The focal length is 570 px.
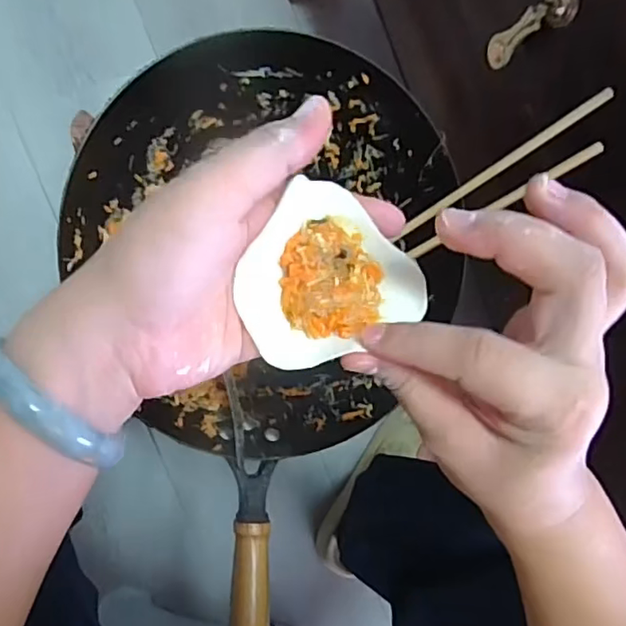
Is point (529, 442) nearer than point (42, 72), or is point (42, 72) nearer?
point (529, 442)

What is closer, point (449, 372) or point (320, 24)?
point (449, 372)

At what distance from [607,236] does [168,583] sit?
0.66 meters

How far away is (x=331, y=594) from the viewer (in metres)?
0.72

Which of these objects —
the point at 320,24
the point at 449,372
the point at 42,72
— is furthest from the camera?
the point at 320,24

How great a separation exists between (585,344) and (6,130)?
70.1 cm

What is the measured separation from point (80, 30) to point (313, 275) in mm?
644

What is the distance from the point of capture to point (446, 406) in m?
0.23

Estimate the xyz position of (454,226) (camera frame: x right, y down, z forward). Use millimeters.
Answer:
(47, -27, 212)

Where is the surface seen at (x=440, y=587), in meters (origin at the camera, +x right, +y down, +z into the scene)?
(0.088, 0.200, 0.398)

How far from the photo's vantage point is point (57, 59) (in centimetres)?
70.6

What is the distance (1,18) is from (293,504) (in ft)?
2.31

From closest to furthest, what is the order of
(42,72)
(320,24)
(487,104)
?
(487,104), (42,72), (320,24)

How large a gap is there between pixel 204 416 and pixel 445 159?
0.882 ft

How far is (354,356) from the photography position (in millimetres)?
235

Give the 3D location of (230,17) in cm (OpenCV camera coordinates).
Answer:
(-11.5, -36.4, 77.3)

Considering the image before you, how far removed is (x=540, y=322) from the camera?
0.22 metres

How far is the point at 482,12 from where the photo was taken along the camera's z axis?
0.55 meters

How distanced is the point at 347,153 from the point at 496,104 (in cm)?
16.6

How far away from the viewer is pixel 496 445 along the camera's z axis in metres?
0.23

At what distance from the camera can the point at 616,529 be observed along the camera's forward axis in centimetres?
27.4

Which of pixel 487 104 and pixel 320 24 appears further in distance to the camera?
pixel 320 24

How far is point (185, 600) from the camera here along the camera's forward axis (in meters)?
0.67
